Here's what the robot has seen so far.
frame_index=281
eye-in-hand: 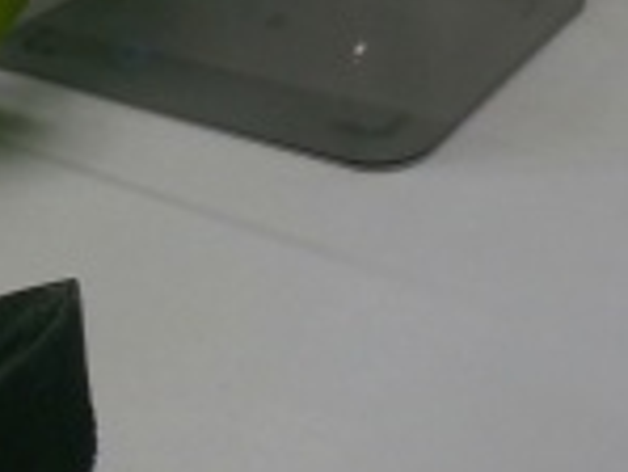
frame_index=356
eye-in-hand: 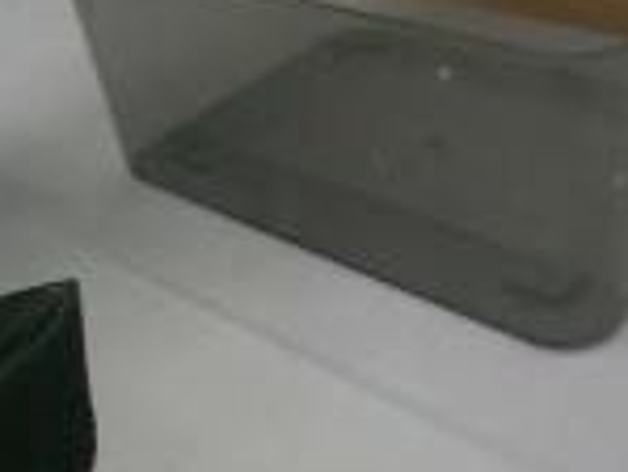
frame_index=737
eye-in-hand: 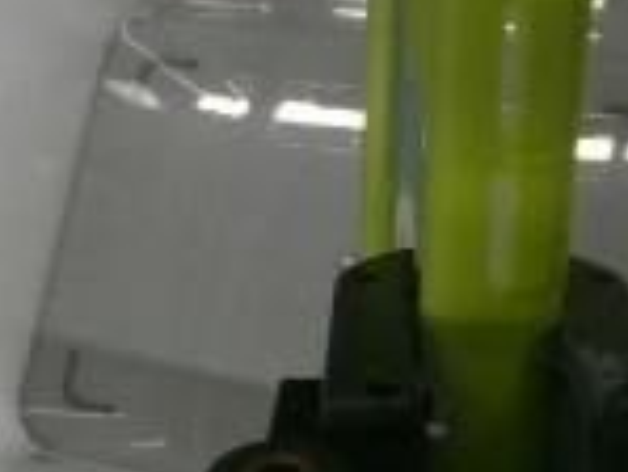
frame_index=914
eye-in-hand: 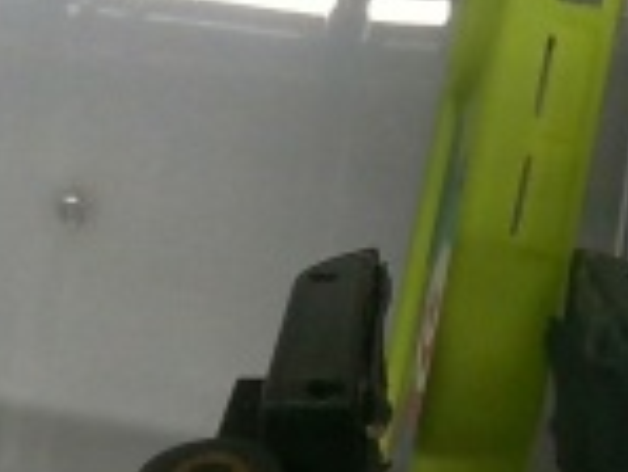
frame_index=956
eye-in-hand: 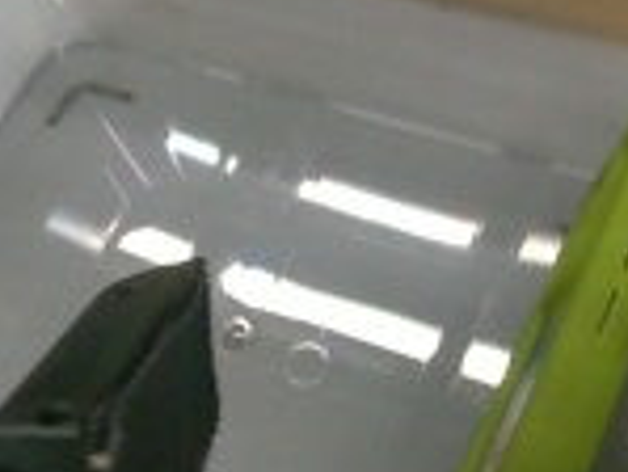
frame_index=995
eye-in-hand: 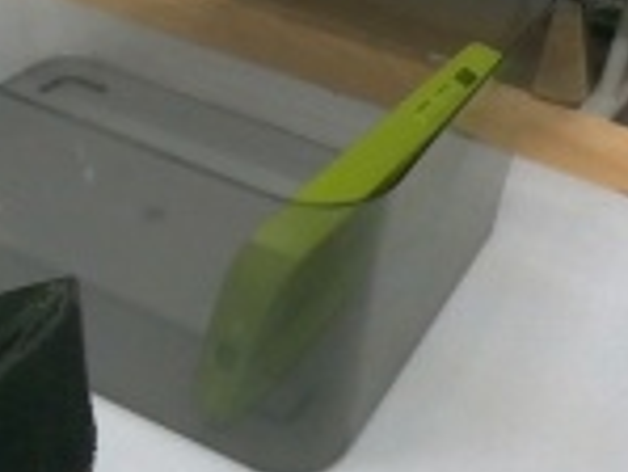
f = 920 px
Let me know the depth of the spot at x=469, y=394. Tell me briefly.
Roughly 11.5 in from the viewpoint.
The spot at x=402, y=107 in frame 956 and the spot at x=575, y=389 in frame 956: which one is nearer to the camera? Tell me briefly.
The spot at x=575, y=389 in frame 956 is closer.
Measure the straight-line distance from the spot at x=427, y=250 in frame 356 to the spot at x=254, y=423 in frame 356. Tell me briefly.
They're about 3.0 in apart.
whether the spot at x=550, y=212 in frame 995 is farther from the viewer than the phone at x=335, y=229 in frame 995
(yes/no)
Yes
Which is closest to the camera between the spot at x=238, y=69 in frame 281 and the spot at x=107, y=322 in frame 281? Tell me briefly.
I'd say the spot at x=107, y=322 in frame 281.
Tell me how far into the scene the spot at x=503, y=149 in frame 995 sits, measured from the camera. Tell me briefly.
12.4 in, roughly.
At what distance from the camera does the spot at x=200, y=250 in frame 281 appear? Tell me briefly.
The camera is 10.9 in from the spot at x=200, y=250 in frame 281.
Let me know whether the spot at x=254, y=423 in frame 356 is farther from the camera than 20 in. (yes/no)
No
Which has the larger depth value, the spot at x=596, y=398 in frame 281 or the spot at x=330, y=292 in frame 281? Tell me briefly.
My answer is the spot at x=330, y=292 in frame 281.
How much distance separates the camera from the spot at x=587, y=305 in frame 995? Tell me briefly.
Approximately 13.1 in.
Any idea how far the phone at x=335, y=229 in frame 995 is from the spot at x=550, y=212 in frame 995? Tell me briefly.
It comes to 7.6 in.
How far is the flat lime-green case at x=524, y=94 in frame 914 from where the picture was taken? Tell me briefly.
The depth is 3.5 in.
